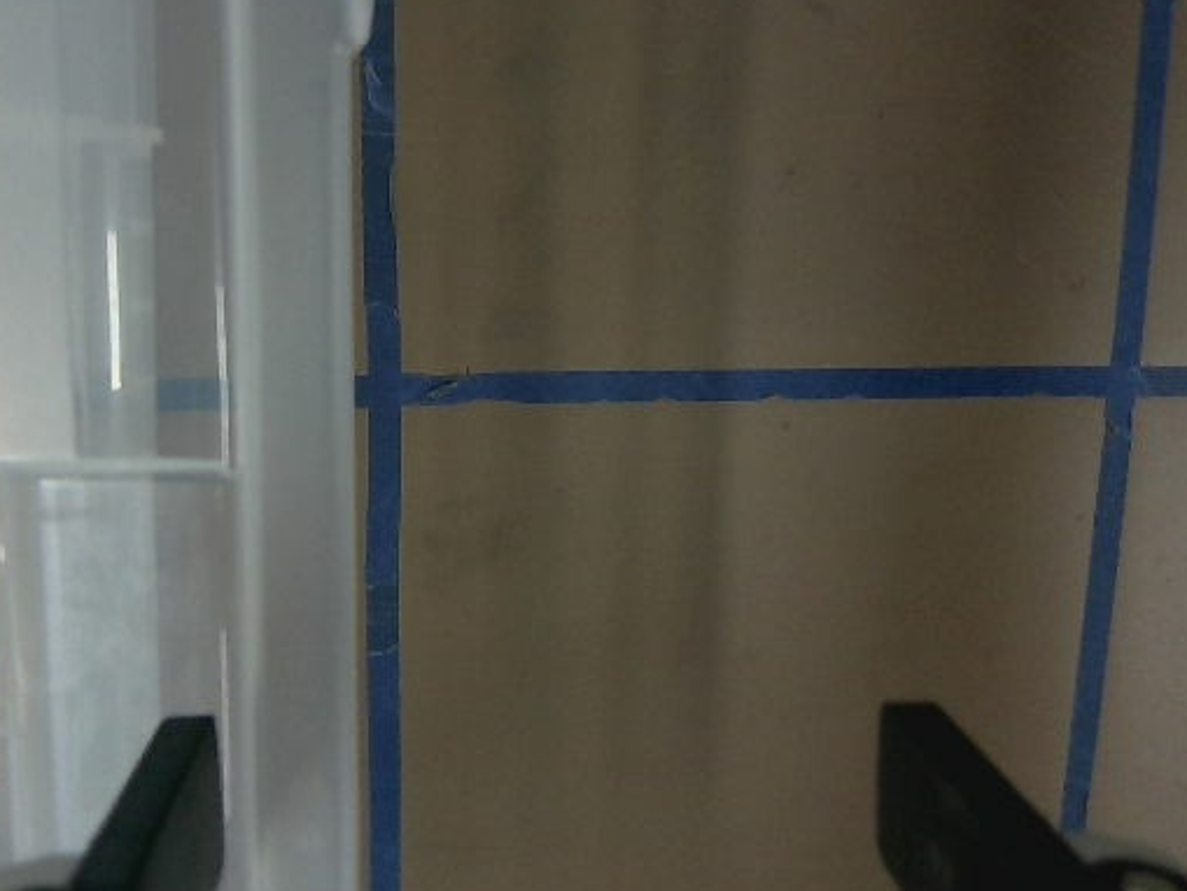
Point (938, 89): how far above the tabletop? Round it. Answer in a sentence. Measured up from the tabletop, point (938, 89) is at 0.00 meters.
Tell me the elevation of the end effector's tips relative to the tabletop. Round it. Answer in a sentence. The tool tip's height over the tabletop is 0.17 meters.
